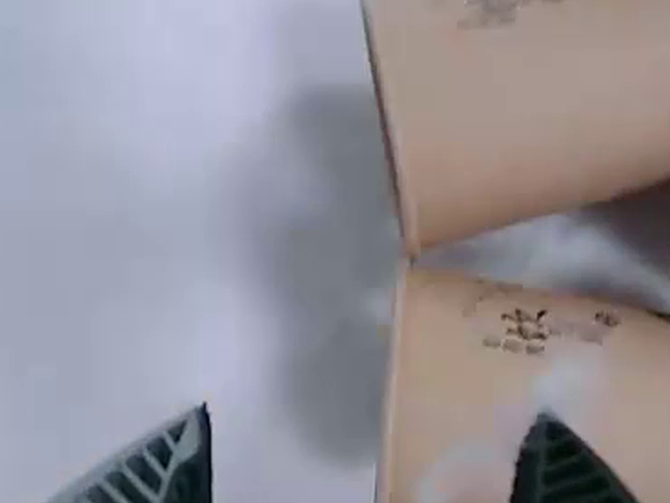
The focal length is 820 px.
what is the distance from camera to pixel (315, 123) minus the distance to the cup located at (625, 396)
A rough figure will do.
~8cm

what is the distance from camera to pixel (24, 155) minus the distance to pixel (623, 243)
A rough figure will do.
~4cm

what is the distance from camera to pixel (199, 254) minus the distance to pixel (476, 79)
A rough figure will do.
~8cm

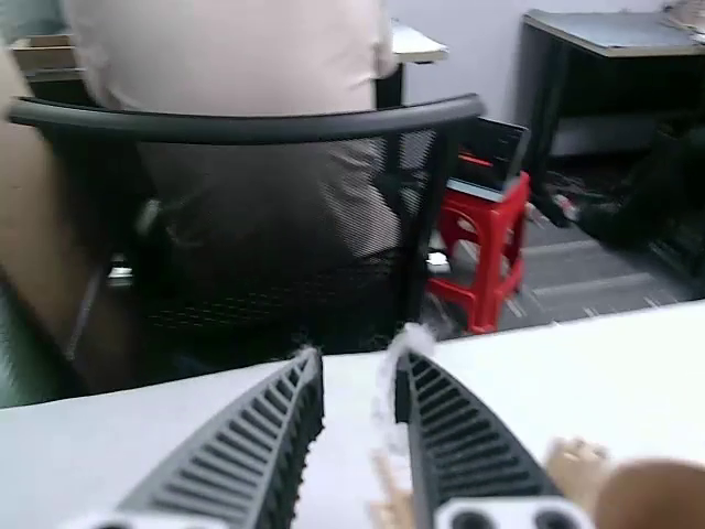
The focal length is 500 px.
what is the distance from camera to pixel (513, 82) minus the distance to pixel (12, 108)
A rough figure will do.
~155cm

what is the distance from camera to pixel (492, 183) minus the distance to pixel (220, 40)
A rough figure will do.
~78cm

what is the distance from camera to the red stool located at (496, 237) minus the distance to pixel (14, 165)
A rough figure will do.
~32cm

